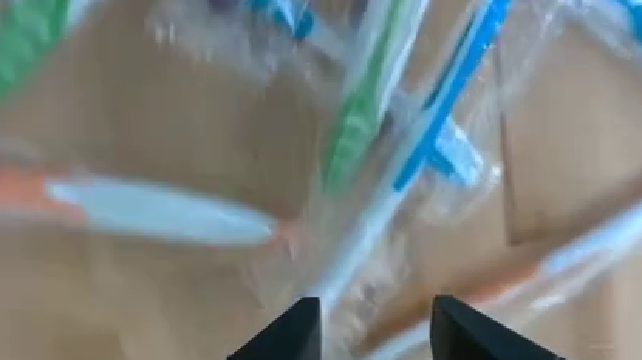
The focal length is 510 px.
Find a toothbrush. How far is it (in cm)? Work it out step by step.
Position in the image: (110, 204)
Endpoints: (64, 223), (70, 174)
Size in pixels = sqrt((70 - 64)^2 + (223 - 174)^2) = 49 px
Physical size ≈ 1.4 cm
Distance = focal length * physical size / size in pixels = 510 * 1.4 / 49 = 14.6 cm
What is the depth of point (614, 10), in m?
0.15
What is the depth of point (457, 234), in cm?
16.6
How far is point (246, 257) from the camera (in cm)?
15.1
